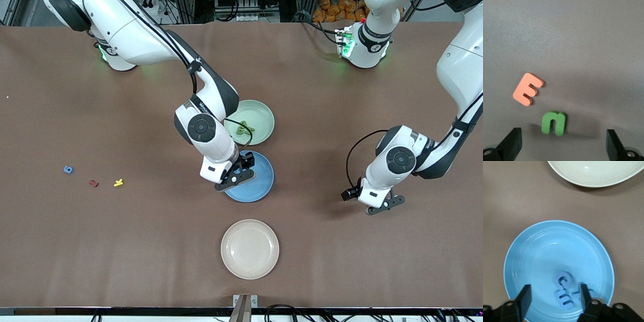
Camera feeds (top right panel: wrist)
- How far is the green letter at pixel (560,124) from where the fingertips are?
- 1.8 centimeters
